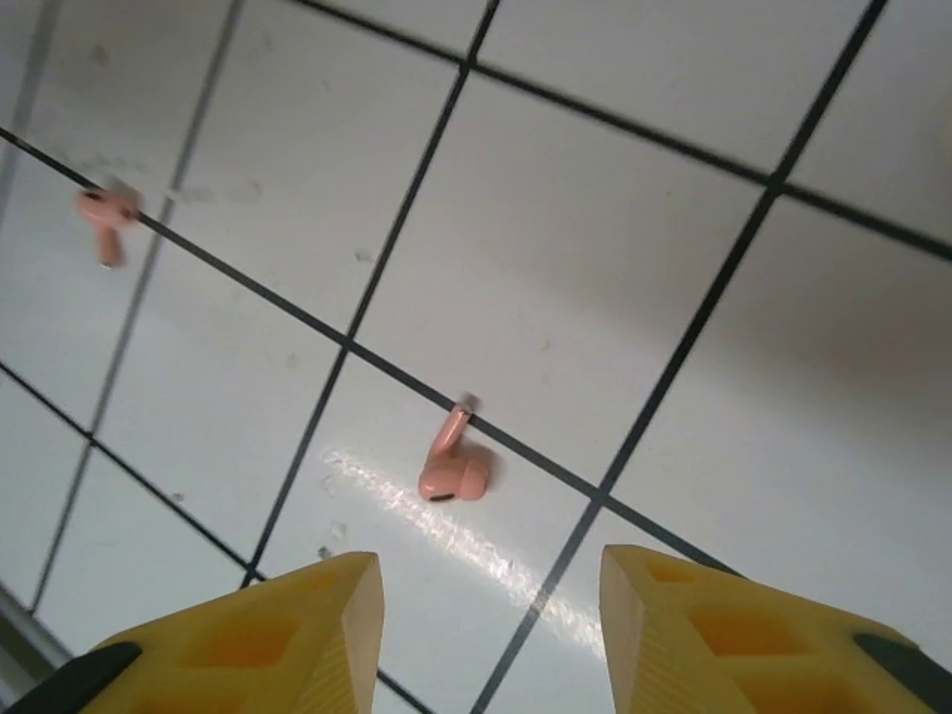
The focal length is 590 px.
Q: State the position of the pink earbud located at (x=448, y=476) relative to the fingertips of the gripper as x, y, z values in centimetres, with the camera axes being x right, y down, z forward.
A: (-1.0, 0.1, 8.9)
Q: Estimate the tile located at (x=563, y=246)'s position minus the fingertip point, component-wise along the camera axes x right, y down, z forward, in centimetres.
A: (2.4, -7.0, 8.4)
